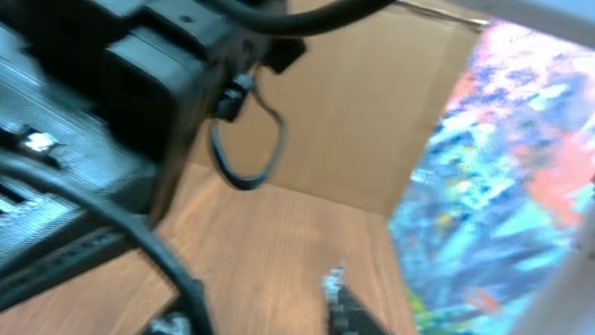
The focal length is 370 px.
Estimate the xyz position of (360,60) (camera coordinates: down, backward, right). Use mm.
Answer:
(-207, -727, 121)

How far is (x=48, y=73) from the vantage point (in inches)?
3.54

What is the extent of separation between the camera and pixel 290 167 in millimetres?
836

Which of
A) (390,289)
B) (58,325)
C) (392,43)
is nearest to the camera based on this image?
(58,325)

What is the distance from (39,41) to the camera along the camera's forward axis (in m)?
0.088

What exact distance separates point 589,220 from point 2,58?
1.023 feet

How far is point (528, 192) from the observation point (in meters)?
0.842

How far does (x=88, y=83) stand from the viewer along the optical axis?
90 millimetres

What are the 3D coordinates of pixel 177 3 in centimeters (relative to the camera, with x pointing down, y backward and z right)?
(-3.9, -8.6, -2.9)

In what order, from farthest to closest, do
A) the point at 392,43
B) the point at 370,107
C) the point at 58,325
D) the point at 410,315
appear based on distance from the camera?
the point at 370,107 > the point at 392,43 > the point at 410,315 > the point at 58,325

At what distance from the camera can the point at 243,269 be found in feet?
1.951

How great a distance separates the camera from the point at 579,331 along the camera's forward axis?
24.2cm

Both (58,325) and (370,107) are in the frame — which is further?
(370,107)

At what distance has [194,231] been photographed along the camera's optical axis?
25.21 inches

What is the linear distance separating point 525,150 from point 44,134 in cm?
89.6

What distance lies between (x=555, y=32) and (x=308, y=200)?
689 mm

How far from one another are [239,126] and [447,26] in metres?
0.449

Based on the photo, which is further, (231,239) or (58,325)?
(231,239)

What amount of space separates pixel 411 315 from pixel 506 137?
1.408 ft

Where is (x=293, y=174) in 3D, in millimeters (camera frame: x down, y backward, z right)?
(16, -842, -11)

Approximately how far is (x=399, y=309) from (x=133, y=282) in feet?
1.383

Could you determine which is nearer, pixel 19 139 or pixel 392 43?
pixel 19 139

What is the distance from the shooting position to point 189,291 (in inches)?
3.17
